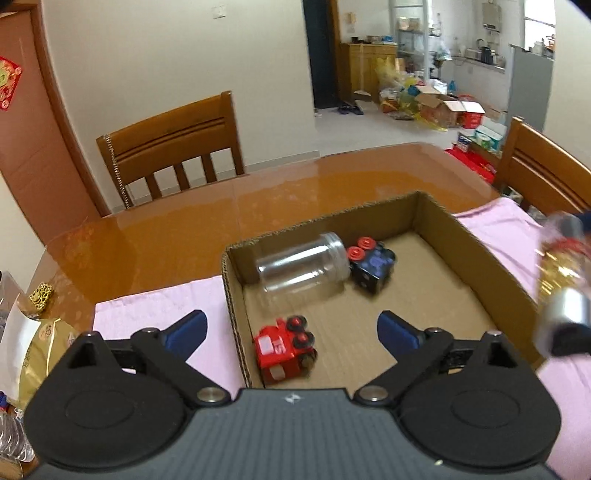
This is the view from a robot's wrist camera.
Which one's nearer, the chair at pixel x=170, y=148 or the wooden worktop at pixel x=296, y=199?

the wooden worktop

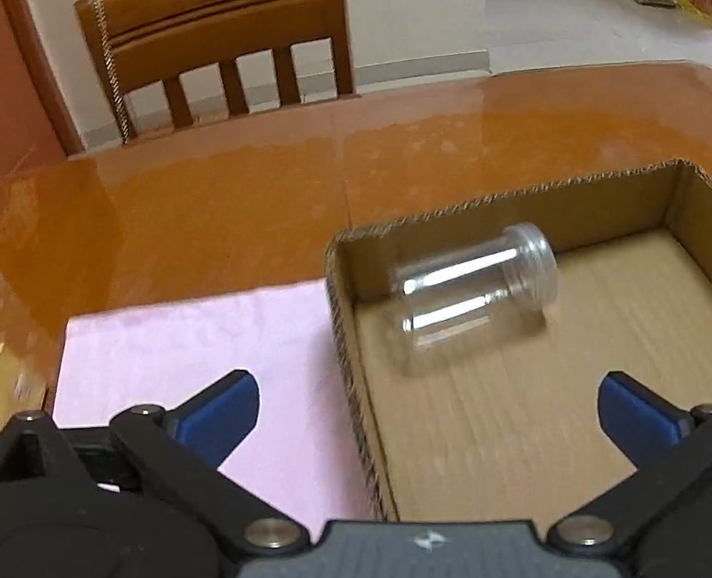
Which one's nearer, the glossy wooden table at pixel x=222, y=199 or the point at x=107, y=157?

the glossy wooden table at pixel x=222, y=199

